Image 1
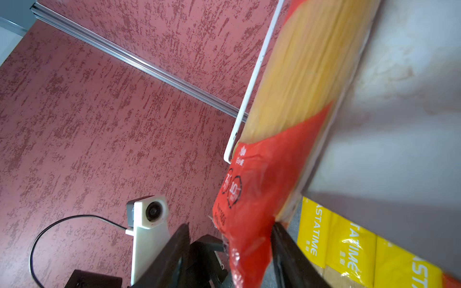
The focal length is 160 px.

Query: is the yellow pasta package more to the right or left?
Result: right
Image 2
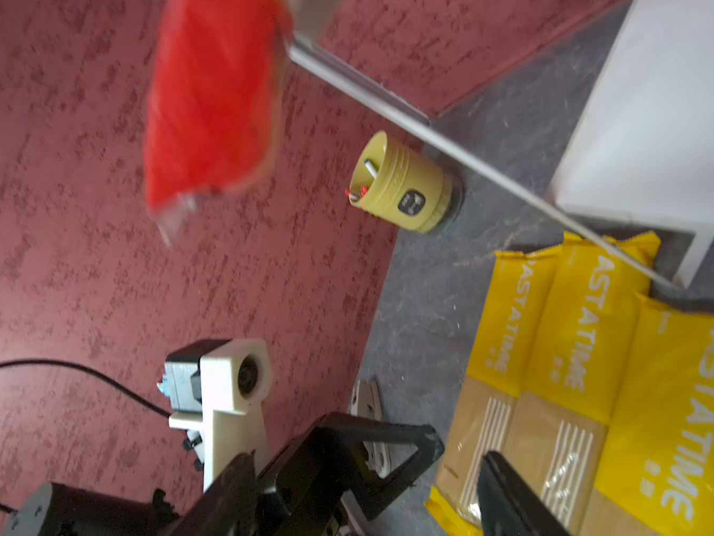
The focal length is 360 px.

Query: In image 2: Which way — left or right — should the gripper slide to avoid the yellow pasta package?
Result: left
